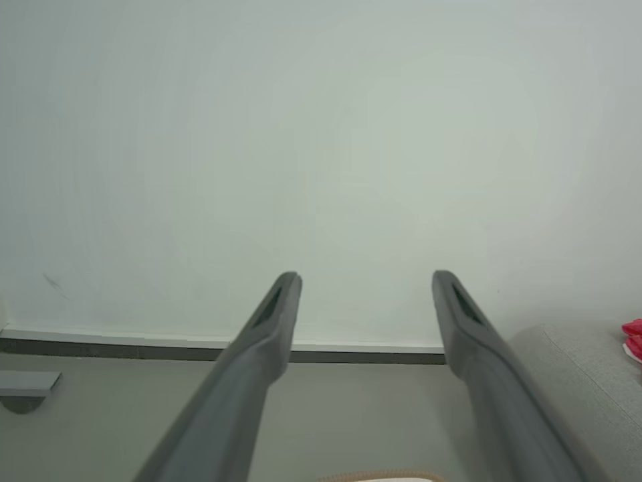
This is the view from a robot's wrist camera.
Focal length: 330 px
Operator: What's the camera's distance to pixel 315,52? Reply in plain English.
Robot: The camera is 55.6 cm from pixel 315,52.
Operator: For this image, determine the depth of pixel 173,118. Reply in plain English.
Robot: It's roughly 57.9 cm from the lens.
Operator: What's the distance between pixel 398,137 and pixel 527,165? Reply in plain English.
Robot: Roughly 31.1 cm in a straight line.
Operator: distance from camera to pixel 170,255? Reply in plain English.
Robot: Pixel 170,255 sits about 67.9 cm away.
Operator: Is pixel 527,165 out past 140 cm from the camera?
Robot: No
